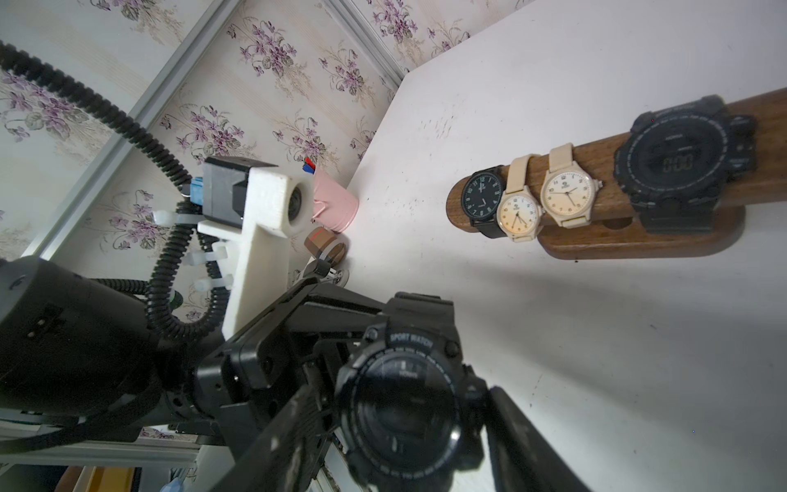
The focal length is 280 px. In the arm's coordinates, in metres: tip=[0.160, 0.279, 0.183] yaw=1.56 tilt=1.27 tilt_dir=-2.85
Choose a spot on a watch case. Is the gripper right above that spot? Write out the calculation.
Watch case: pixel (404, 404)
Where the gripper would land: (397, 401)
Gap right in the picture ≈ 0.005 m
Gap up in the picture ≈ -0.002 m
Picture right, in the arm's axes = (cos(yaw), sin(yaw)) = (cos(1.56), sin(1.56)) = (0.011, 1.000)
Picture up, in the arm's axes = (-sin(yaw), cos(yaw)) = (-1.000, 0.011)
Move = gap right · picture right + gap up · picture up = 0.005 · (0.011, 1.000) + (-0.002) · (-1.000, 0.011) = (0.002, 0.005) m
Goal = tip + move = (0.160, 0.279) + (0.002, 0.005) = (0.162, 0.284) m
Length of the move = √(0.002² + 0.005²) = 0.005 m
Lined up (within 0.02 m)? 0.005 < 0.02, so yes
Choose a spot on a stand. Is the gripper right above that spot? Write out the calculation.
Stand: pixel (595, 153)
Where the gripper would land: (397, 401)
Gap right in the picture ≈ 0.096 m
Gap up in the picture ≈ 0.145 m
Picture right, in the arm's axes = (cos(yaw), sin(yaw)) = (cos(1.56), sin(1.56)) = (0.011, 1.000)
Picture up, in the arm's axes = (-sin(yaw), cos(yaw)) = (-1.000, 0.011)
Move = gap right · picture right + gap up · picture up = 0.096 · (0.011, 1.000) + 0.145 · (-1.000, 0.011) = (-0.144, 0.098) m
Goal = tip + move = (0.160, 0.279) + (-0.144, 0.098) = (0.016, 0.377) m
Length of the move = √((-0.144)² + 0.098²) = 0.174 m
Lined up (within 0.02 m)? 0.174 ≥ 0.02, so no
